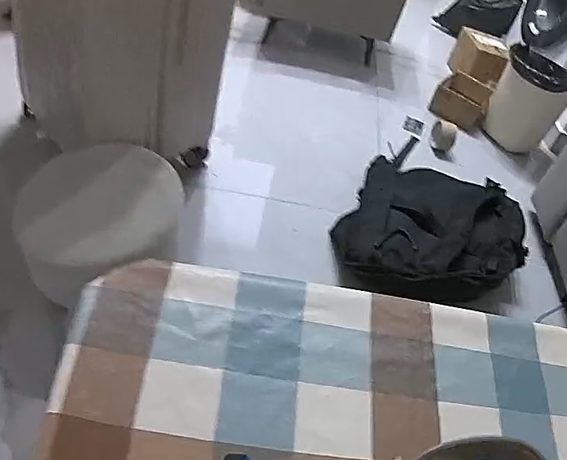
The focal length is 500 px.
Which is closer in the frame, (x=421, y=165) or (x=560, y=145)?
(x=421, y=165)

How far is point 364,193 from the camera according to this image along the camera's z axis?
106.4 centimetres

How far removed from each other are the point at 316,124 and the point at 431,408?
101.5cm

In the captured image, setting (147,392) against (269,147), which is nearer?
(147,392)

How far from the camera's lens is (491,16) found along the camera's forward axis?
192.2 centimetres

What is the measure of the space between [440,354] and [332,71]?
1272mm

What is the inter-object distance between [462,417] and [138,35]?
71.7cm

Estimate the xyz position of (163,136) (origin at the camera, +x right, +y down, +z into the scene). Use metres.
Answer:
(-0.234, -0.188, 0.947)

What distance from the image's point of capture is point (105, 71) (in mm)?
762

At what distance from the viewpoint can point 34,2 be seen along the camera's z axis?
0.806m

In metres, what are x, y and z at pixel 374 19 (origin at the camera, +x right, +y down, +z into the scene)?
(0.261, -0.693, 1.504)

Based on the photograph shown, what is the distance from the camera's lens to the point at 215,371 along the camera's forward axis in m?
0.396

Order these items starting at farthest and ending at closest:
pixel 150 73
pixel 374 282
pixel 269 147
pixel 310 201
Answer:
pixel 269 147
pixel 310 201
pixel 374 282
pixel 150 73

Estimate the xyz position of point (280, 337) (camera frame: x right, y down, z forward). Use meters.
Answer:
(-0.003, 0.093, 0.429)

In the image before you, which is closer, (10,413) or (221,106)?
(10,413)

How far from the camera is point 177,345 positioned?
406 mm

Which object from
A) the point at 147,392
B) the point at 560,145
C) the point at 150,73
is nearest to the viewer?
the point at 147,392

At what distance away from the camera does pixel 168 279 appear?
0.451 metres

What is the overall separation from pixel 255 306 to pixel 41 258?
1.251 ft

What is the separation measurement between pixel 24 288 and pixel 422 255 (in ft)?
2.381

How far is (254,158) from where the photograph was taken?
1168 mm

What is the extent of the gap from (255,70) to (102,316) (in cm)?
120.1

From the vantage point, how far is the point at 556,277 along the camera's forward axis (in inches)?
42.15
